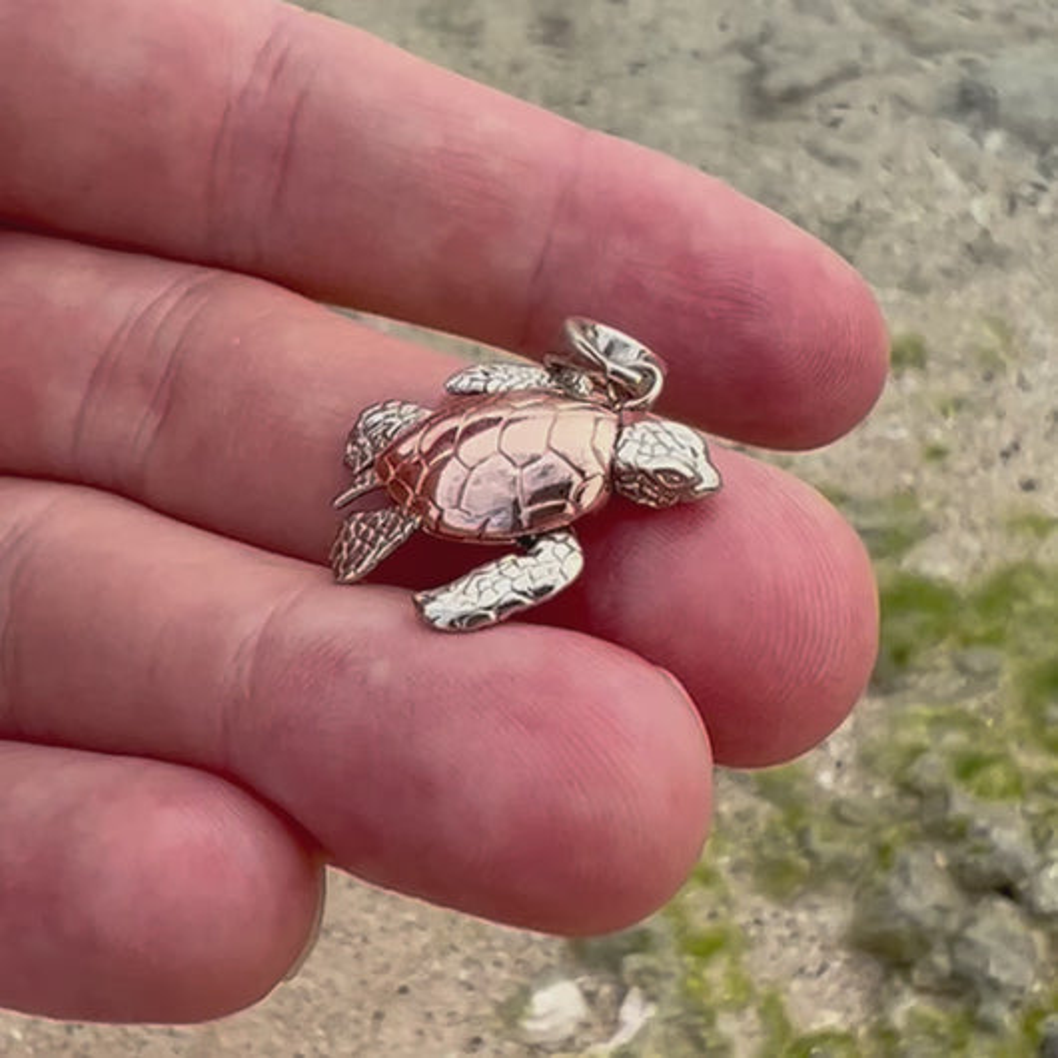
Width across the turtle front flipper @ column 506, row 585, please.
roughly 4 mm

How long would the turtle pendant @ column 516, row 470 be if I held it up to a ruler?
I'd guess 28 mm.

